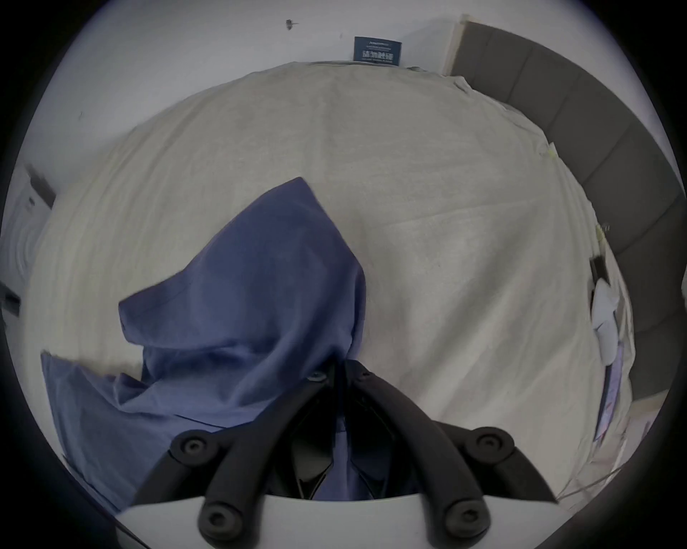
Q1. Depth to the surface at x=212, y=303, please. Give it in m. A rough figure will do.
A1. Looks like 0.11 m.

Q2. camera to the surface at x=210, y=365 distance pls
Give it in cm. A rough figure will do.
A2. Estimated at 10 cm.

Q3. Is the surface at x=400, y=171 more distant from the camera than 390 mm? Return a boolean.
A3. false

